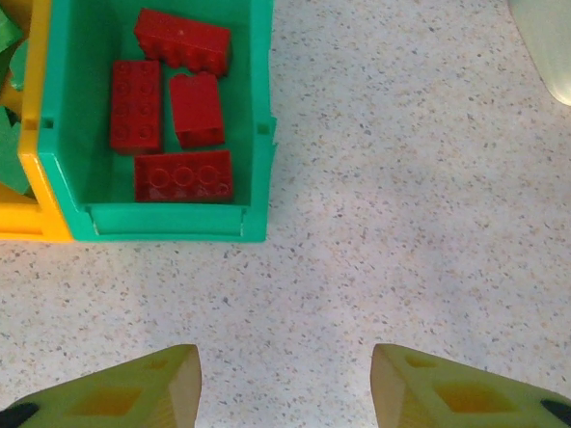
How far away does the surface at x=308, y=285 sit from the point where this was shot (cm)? 26.9 centimeters
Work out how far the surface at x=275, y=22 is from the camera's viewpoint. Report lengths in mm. 304 millimeters
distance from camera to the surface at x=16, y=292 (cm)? 25.4 centimeters
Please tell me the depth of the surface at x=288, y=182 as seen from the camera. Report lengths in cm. 28.1 centimeters
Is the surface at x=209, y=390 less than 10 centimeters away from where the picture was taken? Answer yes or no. no
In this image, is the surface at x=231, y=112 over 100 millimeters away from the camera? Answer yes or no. yes
